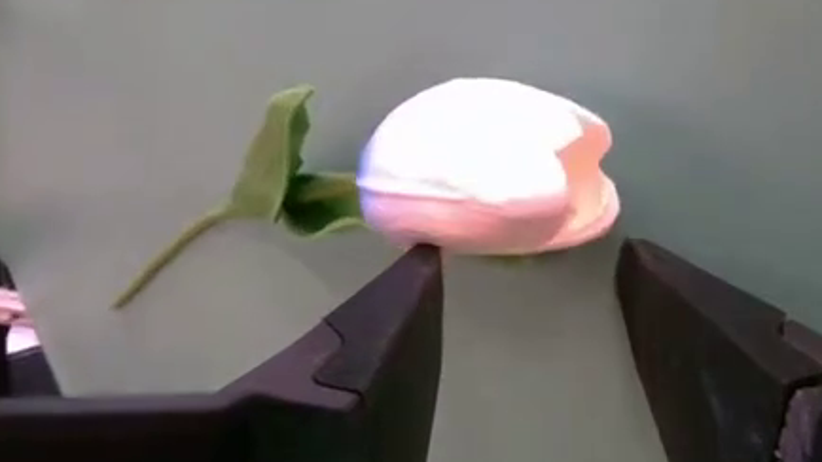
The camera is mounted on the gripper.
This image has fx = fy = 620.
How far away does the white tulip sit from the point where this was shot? The white tulip sits about 10 cm away.
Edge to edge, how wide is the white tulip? Just about 4 cm.
